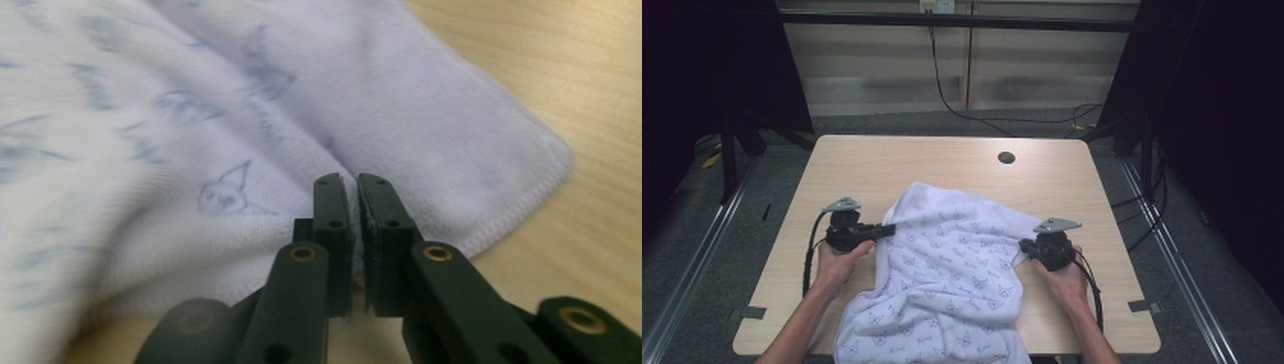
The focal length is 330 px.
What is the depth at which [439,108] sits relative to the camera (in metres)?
0.13

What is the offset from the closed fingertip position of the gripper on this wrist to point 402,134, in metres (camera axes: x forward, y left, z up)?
(0.009, -0.021, 0.024)

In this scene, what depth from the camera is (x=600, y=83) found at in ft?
0.49

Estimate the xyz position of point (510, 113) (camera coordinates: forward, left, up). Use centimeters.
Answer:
(12.4, -7.2, 2.6)

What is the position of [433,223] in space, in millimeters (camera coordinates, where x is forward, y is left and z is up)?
(97, -33, -12)

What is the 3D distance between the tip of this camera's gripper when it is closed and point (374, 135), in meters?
0.03

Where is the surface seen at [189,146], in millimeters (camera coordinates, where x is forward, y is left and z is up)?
(127, 50, 14)

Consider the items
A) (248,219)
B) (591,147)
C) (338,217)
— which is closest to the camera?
(338,217)

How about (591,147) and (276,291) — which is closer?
(276,291)

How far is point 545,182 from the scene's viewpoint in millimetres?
103

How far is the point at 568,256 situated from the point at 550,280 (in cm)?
1.2

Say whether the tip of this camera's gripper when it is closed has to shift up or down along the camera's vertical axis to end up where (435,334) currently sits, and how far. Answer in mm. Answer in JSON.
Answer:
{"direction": "down", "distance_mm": 23}

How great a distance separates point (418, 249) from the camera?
7.0 cm

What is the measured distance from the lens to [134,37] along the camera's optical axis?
0.17 meters

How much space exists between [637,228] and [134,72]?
22.3cm

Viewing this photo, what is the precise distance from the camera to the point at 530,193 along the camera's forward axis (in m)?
0.10

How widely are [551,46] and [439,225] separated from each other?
13.0cm

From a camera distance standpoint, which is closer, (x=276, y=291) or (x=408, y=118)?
(x=276, y=291)

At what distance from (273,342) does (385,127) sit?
9.3 centimetres

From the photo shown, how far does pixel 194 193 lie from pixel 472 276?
90 millimetres

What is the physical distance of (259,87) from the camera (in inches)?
5.88

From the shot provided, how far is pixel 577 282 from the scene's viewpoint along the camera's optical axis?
0.11 meters

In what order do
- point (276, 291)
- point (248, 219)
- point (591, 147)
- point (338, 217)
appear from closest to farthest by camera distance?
point (276, 291)
point (338, 217)
point (248, 219)
point (591, 147)

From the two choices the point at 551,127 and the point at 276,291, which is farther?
the point at 551,127

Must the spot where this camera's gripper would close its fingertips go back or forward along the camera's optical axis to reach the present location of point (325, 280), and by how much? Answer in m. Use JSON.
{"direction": "back", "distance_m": 0.052}

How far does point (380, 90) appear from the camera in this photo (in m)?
0.14

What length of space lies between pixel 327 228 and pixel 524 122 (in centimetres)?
9.2
